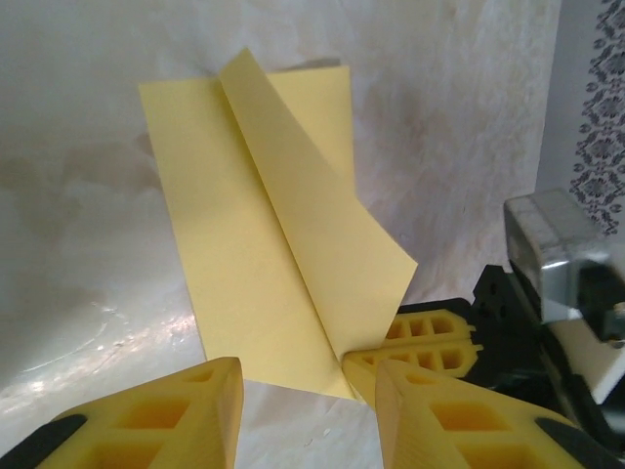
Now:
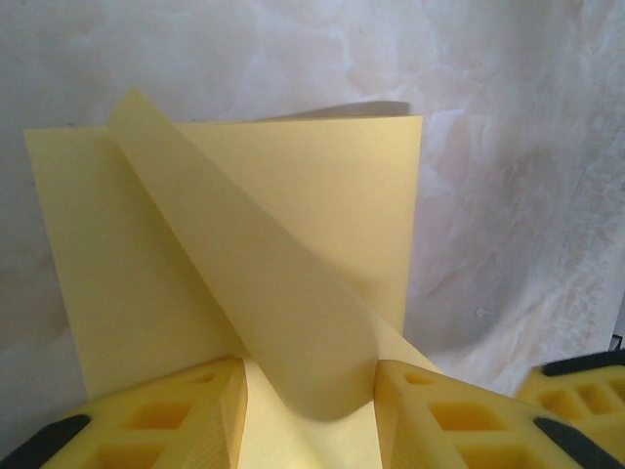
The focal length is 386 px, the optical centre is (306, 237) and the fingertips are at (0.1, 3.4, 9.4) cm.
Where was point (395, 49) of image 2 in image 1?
[325, 30]
